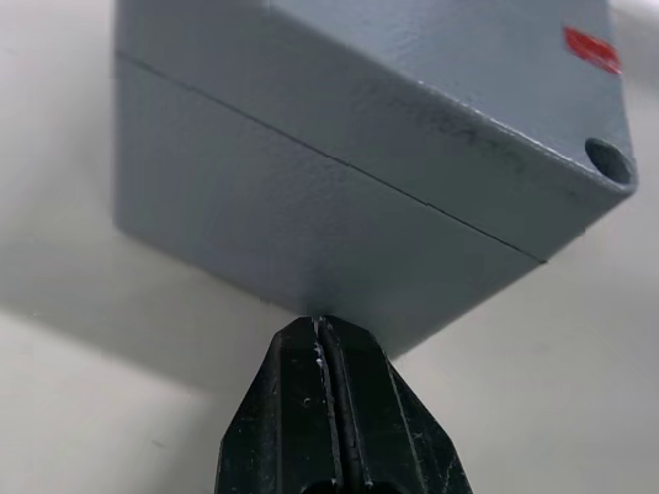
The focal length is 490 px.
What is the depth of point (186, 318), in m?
0.101
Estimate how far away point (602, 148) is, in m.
0.064
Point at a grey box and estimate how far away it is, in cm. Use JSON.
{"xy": [370, 160], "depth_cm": 6.7}
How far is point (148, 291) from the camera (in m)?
0.101
